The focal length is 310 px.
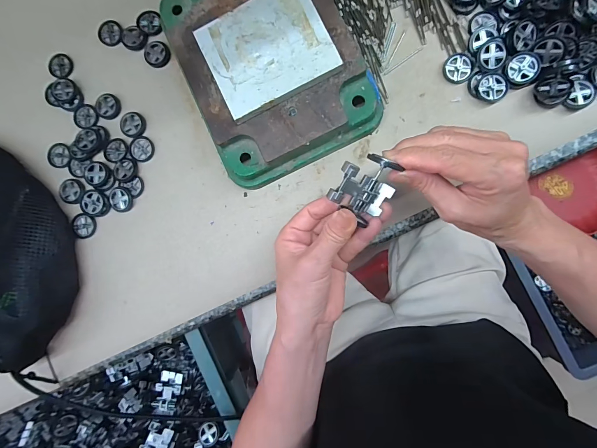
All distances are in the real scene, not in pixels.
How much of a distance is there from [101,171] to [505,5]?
437 millimetres

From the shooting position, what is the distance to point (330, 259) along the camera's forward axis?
240mm

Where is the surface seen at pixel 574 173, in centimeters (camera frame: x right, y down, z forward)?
(63.4, -11.6, 71.3)

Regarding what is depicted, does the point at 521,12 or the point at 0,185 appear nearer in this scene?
the point at 521,12

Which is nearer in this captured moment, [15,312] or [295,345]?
[295,345]

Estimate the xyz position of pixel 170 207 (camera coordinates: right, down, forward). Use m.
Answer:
(-0.138, -0.018, 0.335)

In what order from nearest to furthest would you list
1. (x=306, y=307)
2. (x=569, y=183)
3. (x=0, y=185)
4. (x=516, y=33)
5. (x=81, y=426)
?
(x=306, y=307), (x=516, y=33), (x=0, y=185), (x=81, y=426), (x=569, y=183)

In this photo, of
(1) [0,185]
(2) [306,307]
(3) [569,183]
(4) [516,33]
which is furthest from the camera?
(3) [569,183]

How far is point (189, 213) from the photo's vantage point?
0.331 meters

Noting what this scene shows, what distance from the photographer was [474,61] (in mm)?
297

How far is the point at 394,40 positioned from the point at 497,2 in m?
0.095

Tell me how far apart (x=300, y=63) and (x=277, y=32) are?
36 mm

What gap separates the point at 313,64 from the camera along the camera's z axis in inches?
10.56

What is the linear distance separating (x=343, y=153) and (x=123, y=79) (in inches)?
10.16

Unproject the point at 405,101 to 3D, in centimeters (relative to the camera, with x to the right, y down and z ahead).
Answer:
(10.7, -12.3, 31.0)

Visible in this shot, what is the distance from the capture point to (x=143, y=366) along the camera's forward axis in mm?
398

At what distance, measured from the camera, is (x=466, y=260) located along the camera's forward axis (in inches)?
18.03

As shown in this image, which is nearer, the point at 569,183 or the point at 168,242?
the point at 168,242

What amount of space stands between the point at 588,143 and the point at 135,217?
0.454 m

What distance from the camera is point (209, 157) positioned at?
0.330 meters

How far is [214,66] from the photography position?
279mm

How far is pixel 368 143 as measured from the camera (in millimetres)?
313

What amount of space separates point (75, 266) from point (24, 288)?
0.156ft
